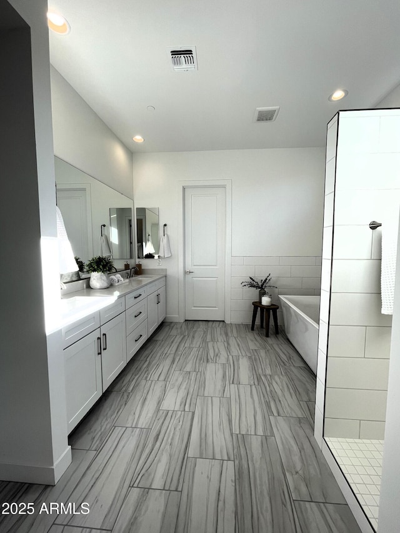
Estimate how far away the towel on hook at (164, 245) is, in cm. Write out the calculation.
Edge pixels: (163, 234), (166, 258)
Physical size: about 38.8 cm
Size in the image = sqrt((166 - 163)^2 + (258 - 234)^2) = 24 px
Focal length: about 230 px
Distance from the camera = focal length * physical size / size in the image = 230 * 38.8 / 24 = 371.8 cm
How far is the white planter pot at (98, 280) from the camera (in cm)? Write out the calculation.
Edge pixels: (89, 280), (110, 280)
Physical size: about 22.2 cm
Size in the image = 110 - 89 = 21 px
Distance from the camera = focal length * physical size / size in the image = 230 * 22.2 / 21 = 243.1 cm
